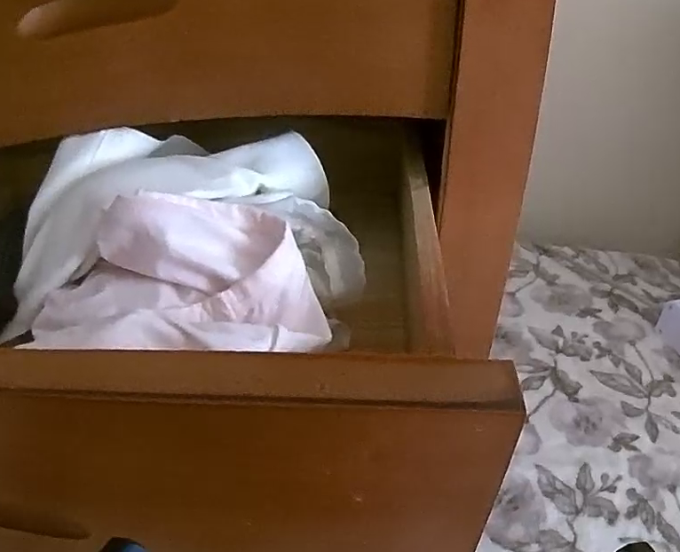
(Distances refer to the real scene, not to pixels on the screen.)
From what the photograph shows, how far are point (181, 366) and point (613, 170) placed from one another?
0.68 m

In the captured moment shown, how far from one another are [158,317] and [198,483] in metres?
0.06

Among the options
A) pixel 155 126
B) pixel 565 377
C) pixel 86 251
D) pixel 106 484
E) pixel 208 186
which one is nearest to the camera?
pixel 106 484

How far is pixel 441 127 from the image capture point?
298 millimetres

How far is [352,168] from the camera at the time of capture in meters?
0.41

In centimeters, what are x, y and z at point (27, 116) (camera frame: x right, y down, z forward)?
(-19.0, -10.7, 28.8)

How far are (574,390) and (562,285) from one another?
177 millimetres

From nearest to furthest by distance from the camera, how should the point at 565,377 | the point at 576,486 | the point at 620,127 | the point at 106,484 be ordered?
the point at 106,484
the point at 576,486
the point at 565,377
the point at 620,127

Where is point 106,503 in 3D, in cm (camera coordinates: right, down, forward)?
(-7.9, 7.2, 15.9)

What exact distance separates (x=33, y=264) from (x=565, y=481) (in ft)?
1.35

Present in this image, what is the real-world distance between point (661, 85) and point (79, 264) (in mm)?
676

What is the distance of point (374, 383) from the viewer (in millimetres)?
130

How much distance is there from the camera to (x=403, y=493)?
144 mm

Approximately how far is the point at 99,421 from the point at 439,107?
0.751 feet

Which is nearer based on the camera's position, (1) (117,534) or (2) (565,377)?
(1) (117,534)

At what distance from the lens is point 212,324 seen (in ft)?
0.62

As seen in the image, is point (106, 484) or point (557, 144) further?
point (557, 144)

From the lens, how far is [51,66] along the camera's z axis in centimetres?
27.1

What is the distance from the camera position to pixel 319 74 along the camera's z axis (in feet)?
0.91

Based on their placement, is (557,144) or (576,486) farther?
(557,144)

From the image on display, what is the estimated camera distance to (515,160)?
28.7 centimetres

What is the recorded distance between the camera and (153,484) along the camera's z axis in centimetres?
15.0

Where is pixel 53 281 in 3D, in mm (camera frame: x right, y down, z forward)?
(-138, -3, 240)
